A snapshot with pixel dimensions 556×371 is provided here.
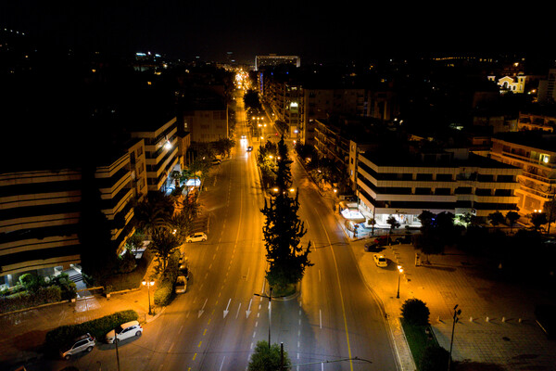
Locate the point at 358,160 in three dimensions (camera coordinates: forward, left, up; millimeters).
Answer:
(61062, -12143, 3720)

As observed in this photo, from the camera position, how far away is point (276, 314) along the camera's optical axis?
112ft

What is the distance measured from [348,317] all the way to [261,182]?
45393 mm

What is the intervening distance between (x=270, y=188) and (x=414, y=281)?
1395 inches

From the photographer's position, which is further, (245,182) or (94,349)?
(245,182)

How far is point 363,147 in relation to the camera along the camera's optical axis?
2410 inches

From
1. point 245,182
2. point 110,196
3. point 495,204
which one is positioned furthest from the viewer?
point 245,182

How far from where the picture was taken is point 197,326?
106ft

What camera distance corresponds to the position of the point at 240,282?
39531 mm

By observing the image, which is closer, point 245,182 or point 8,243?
point 8,243

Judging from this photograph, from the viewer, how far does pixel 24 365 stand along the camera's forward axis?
28.0m

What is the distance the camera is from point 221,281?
39.7 metres

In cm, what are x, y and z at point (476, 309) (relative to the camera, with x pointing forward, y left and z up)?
(3516, -1734, -1079)

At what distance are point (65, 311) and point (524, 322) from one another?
127 ft

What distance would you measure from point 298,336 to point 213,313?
7740mm

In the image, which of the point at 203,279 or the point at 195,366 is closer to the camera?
the point at 195,366

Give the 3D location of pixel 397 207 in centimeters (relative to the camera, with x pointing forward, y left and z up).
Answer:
(5241, -1548, -283)

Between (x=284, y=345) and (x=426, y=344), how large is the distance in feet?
34.8

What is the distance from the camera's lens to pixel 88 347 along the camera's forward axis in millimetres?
29375

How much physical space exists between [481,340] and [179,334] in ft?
76.3

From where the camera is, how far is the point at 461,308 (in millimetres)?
35281

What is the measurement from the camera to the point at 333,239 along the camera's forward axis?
50219mm

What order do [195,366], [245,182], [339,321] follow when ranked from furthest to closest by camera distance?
[245,182] → [339,321] → [195,366]
